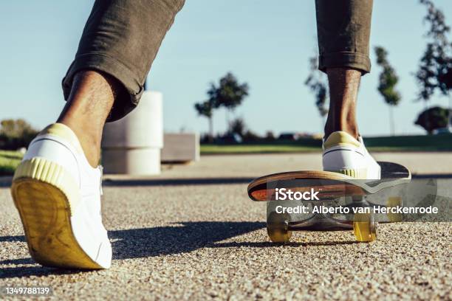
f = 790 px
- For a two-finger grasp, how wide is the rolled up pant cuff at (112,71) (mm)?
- 135 mm.
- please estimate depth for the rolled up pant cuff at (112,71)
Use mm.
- 1390 mm.
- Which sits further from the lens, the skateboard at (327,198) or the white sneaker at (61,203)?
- The skateboard.
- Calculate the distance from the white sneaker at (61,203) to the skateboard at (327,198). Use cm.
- 59.0 cm.
